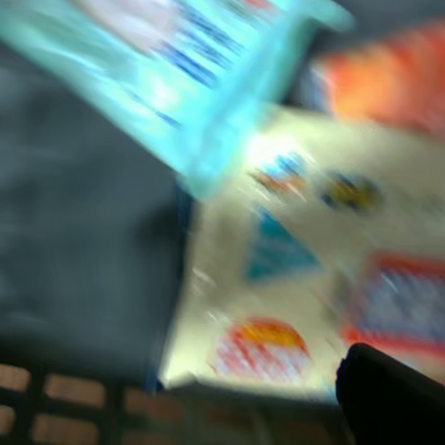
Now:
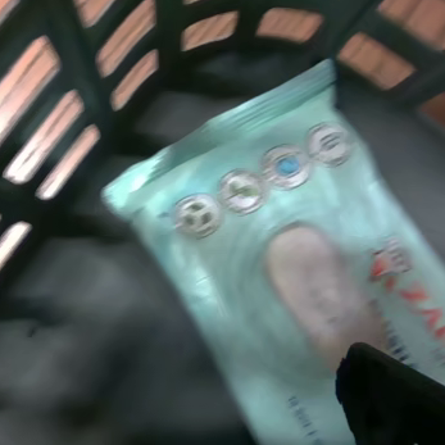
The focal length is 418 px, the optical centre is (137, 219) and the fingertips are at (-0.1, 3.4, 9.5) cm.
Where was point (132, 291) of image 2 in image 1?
[15, 79]
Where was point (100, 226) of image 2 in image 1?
out of view
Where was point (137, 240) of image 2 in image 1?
out of view
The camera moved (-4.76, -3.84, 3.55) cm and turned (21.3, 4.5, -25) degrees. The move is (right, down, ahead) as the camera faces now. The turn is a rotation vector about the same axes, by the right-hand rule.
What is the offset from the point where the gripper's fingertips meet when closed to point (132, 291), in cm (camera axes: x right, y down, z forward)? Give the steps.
Same point in image 1: (15, 79)
Lens distortion: small
Corrected for the turn = (15, 79) rotated by (-21.3, -4.5, 25) degrees = (25, 191)
Shift in x = 25 - 132 = -107 px
Pixels from centre = 25 - 137 = -112 px
Depth = (focal length × move right - pixels from centre × move ahead) / shift = (418 × (-4.76) - (-112) × 3.55) / (-107) = (-1989.68 - (-397.6)) / (-107) = -1592.08 / (-107) = 14.9 cm
Right of the camera = (x - centre x) × depth / focal length = (132 - 137) × 14.9 / 418 = -0.2 cm
Down from the camera = (y - centre y) × depth / focal length = (291 - 219) × 14.9 / 418 = 2.6 cm
From the fingertips = (right, down, depth) - fingertips = (-0.2, 2.6, 14.9) - (-0.1, 3.4, 9.5) = (-0.1, -0.8, 5.4) cm
If I closed now, would that point be between the fingertips? no
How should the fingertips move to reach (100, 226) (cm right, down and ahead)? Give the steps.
Same point in image 1: out of view, so can't triangulate
Estimated depth ≈ 14.4 cm
Right of the camera = (x - centre x) × depth / focal length = (100 - 137) × 14.4 / 418 = -1.3 cm
Down from the camera = (y - centre y) × depth / focal length = (226 - 219) × 14.4 / 418 = 0.2 cm
From the fingertips = (right, down, depth) - fingertips = (-1.3, 0.2, 14.4) - (-0.1, 3.4, 9.5) = (-1.2, -3.2, 4.9) cm
If I closed now, would that point be between the fingertips? no
